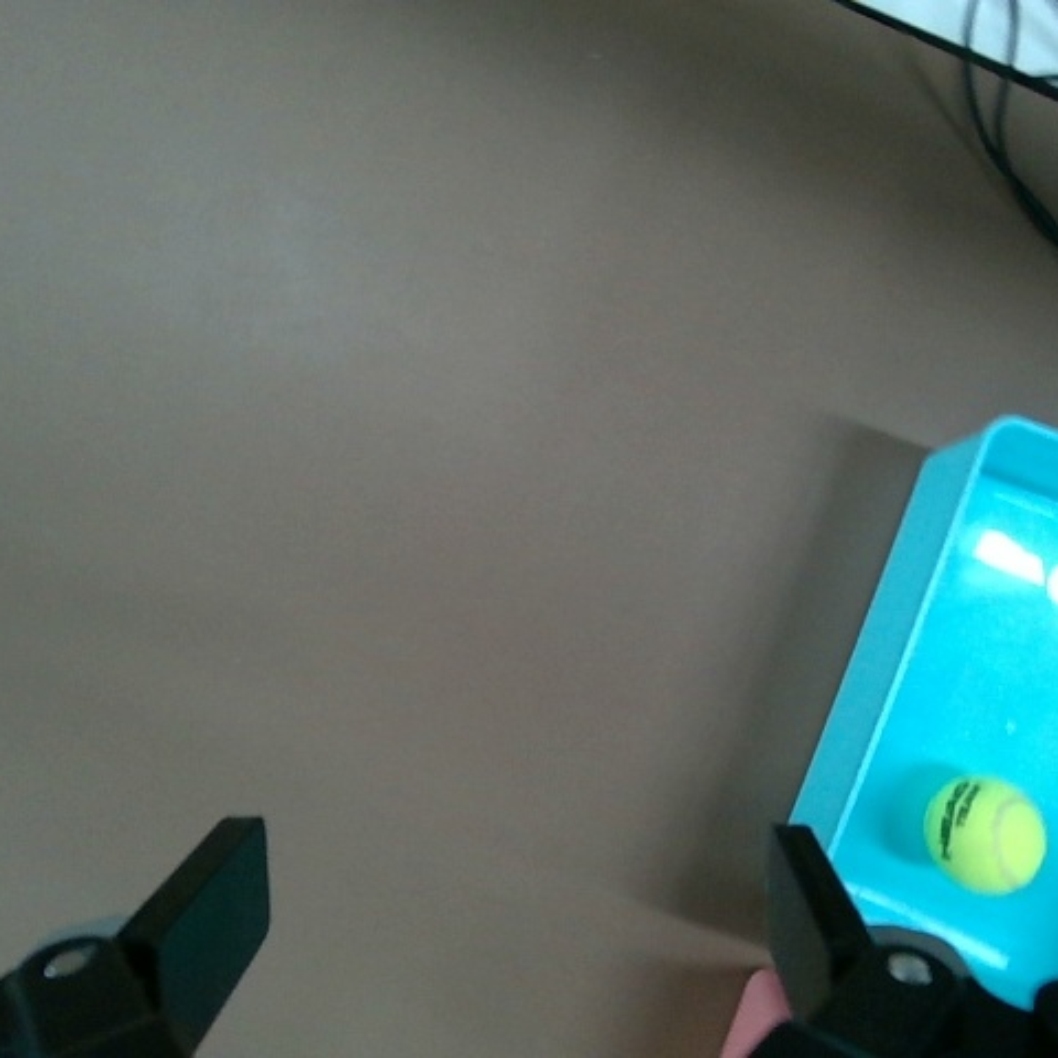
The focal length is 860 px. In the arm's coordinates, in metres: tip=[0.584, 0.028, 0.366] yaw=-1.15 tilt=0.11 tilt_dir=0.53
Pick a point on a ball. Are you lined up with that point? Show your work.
Ball: pixel (984, 832)
Going straight down, the gripper lands at: (565, 625)
Error right in the picture ≈ 0.237 m
Error up in the picture ≈ -0.115 m
Picture right, in the arm's axes = (cos(yaw), sin(yaw)) = (cos(-1.15), sin(-1.15)) = (0.408, -0.913)
Picture up, in the arm's axes = (-sin(yaw), cos(yaw)) = (0.913, 0.408)
Move = error right × picture right + error up × picture up = 0.237 × (0.408, -0.913) + (-0.115) × (0.913, 0.408) = (-0.008, -0.263) m
Goal = tip + move = (0.584, 0.028) + (-0.008, -0.263) = (0.576, -0.235) m
Length of the move = √((-0.008)² + (-0.263)²) = 0.263 m
Lined up (within 0.02 m)? 0.263 ≥ 0.02, so no
